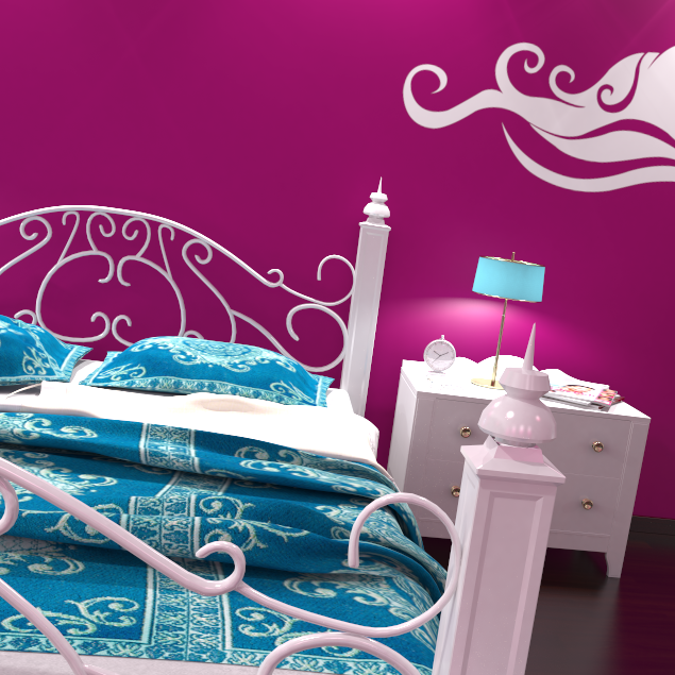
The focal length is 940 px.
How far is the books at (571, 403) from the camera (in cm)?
309.0
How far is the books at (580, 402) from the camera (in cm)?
309.6
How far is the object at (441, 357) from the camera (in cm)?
308.6
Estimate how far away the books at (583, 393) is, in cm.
308.7
